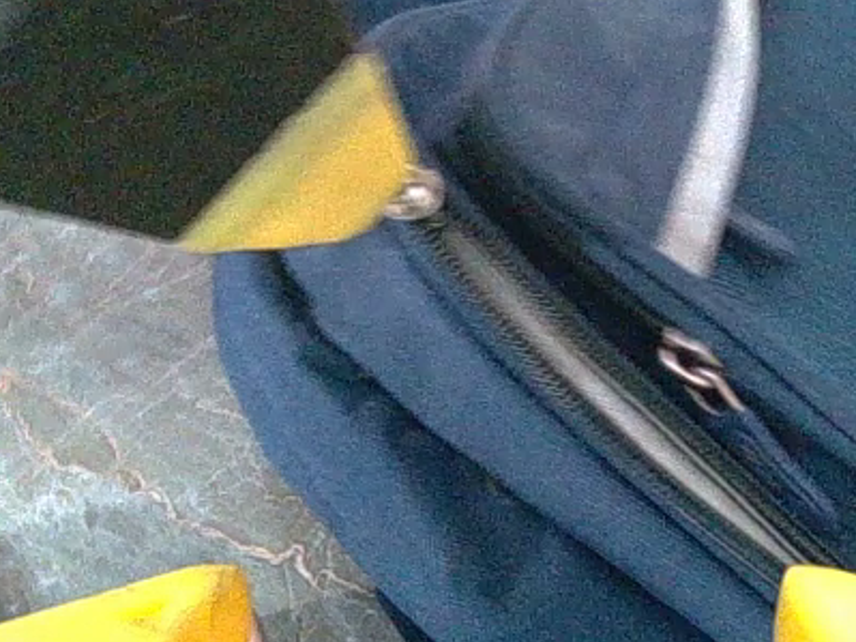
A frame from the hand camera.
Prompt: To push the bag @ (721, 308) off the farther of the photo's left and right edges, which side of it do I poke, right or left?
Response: right

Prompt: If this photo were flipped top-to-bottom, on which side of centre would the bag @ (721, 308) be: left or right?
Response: right

